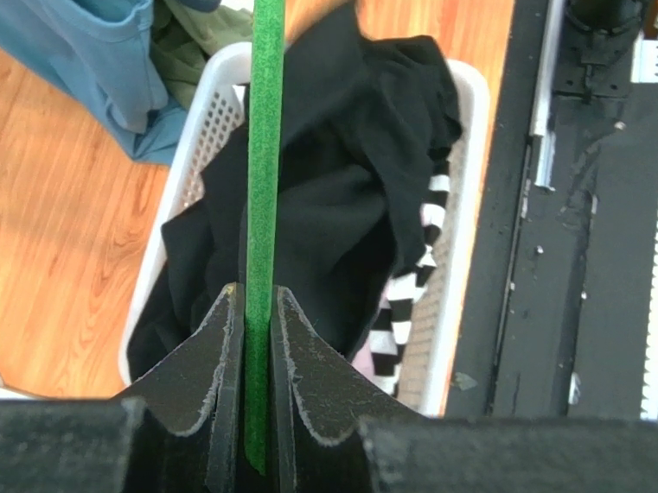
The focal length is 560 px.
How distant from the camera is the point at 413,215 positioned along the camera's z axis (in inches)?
16.56

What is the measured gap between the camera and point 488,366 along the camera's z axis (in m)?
0.547

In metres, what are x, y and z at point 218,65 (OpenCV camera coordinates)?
(-0.109, -0.178, 0.535)

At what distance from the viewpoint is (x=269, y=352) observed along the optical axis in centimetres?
13.0

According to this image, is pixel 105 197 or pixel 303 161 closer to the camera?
pixel 303 161

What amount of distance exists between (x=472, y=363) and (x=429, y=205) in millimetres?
165

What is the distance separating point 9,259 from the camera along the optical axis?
2.032ft

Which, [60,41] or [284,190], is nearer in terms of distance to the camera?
[284,190]

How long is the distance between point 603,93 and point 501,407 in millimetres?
326

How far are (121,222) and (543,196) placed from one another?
0.447 m

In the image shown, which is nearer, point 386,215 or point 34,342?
point 386,215

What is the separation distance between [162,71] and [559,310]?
46.8 cm

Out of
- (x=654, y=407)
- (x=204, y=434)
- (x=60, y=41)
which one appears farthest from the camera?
(x=654, y=407)

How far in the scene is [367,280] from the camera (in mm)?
442

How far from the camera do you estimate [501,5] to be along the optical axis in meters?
0.641

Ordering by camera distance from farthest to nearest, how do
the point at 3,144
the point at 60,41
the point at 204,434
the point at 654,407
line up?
the point at 3,144
the point at 654,407
the point at 60,41
the point at 204,434

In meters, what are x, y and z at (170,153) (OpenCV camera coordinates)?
(-0.179, -0.105, 0.614)

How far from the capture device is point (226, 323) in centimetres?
11.7

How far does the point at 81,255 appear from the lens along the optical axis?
2.003 ft

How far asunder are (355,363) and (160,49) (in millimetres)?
380

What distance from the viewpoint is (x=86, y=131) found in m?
0.656

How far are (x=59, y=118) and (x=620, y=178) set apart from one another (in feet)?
2.064

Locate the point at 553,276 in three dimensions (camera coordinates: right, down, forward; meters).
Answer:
(0.207, 0.028, 0.552)
